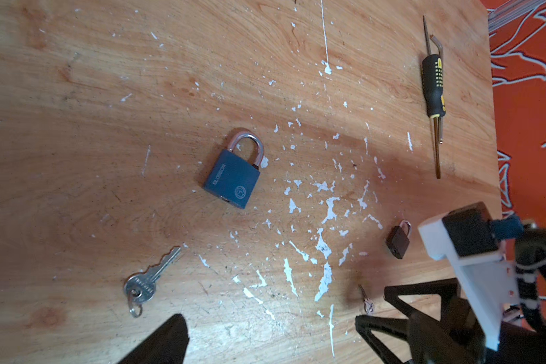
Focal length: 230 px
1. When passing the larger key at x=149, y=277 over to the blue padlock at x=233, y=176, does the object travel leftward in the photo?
no
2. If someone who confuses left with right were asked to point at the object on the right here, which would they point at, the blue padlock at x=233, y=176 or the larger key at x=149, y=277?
the larger key
